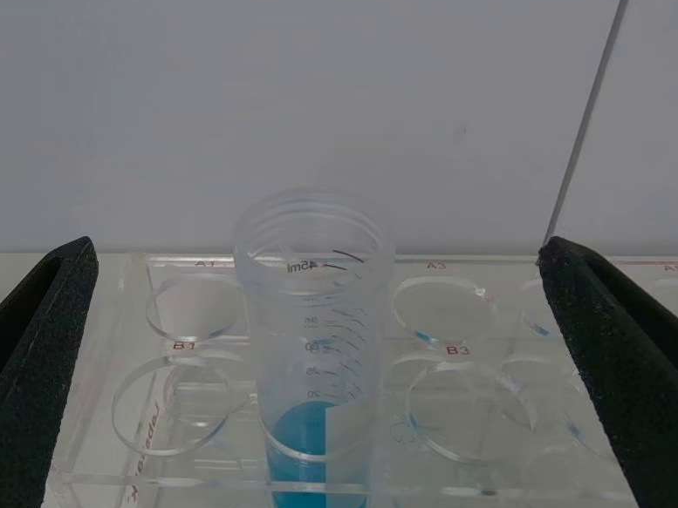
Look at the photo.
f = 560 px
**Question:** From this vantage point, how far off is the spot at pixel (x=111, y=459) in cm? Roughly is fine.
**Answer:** 22

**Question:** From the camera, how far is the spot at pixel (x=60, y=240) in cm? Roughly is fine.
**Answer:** 30

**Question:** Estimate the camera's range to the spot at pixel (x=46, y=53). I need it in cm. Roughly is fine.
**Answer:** 24

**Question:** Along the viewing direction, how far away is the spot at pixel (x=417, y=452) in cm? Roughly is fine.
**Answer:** 20

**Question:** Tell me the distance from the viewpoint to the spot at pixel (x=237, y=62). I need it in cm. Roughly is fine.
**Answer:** 25

